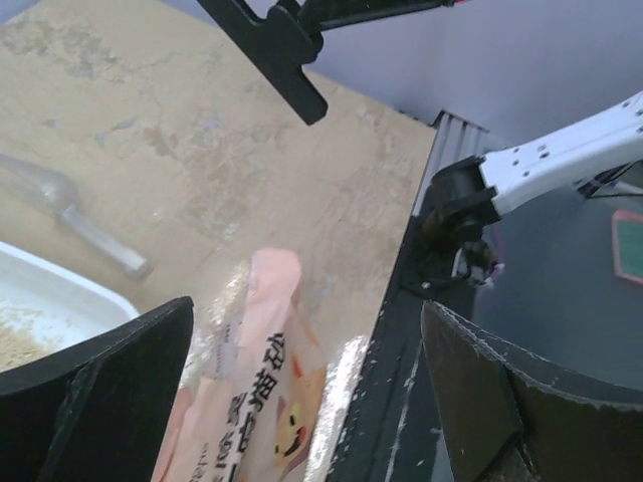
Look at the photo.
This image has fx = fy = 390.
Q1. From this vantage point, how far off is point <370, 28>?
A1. Approx. 0.668 m.

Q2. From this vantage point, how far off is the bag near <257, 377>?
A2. Approx. 0.283 m.

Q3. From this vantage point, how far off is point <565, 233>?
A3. Approx. 0.667 m.

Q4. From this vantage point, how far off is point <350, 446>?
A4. Approx. 0.431 m.

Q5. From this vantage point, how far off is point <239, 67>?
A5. Approx. 0.681 m.

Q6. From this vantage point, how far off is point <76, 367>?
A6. Approx. 0.082 m.

